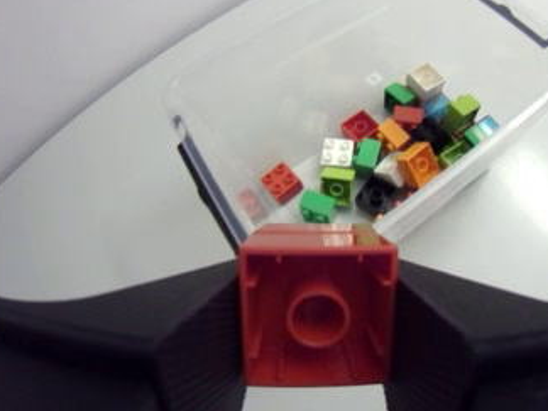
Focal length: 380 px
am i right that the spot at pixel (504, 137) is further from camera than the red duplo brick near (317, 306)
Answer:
Yes
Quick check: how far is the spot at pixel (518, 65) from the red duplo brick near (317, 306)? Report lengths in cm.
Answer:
31.9 cm
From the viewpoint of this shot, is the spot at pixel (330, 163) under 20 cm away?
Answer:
No
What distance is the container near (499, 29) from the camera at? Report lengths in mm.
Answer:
270 mm
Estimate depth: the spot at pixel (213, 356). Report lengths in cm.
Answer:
6.5 cm
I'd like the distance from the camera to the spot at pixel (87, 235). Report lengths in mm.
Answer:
456 mm
